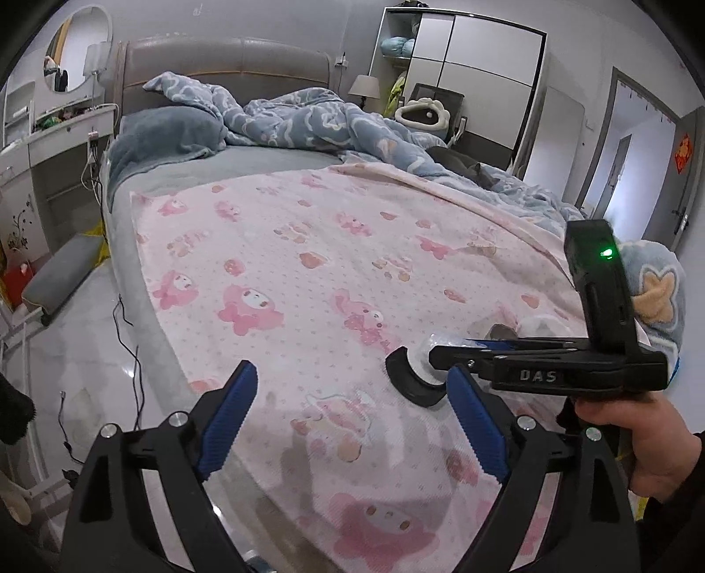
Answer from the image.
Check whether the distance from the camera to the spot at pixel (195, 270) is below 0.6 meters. yes
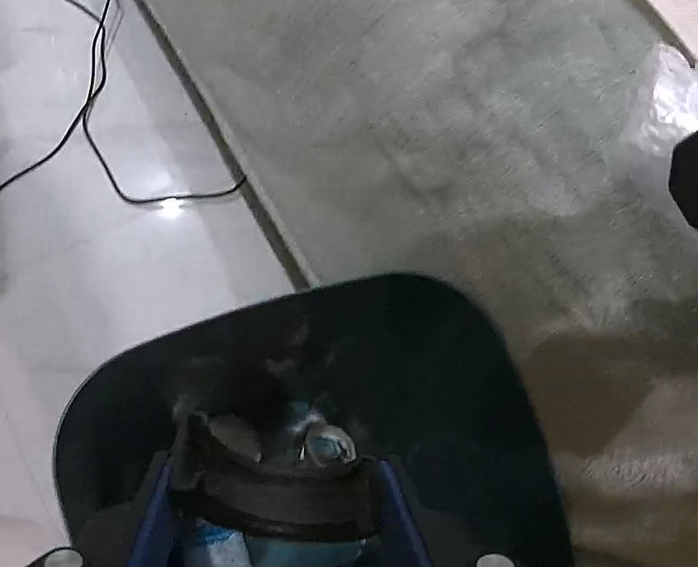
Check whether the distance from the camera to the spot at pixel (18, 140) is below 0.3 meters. no
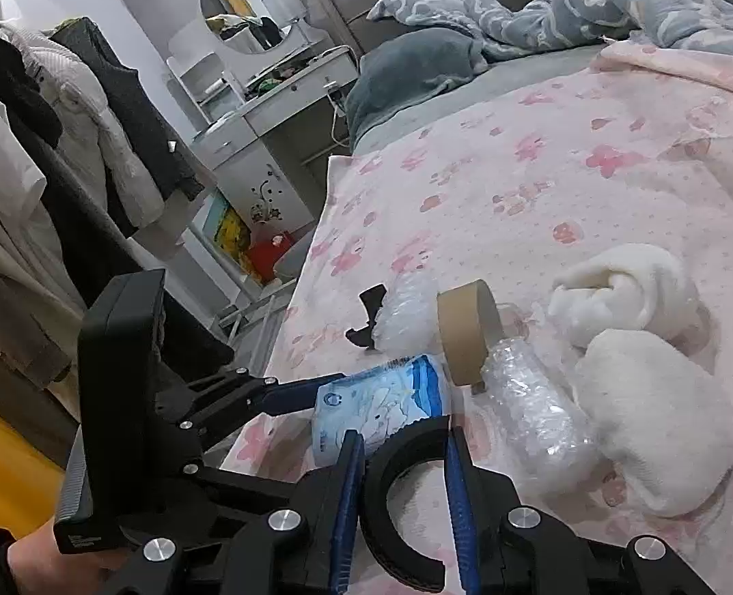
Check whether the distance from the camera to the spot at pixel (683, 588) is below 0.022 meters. no
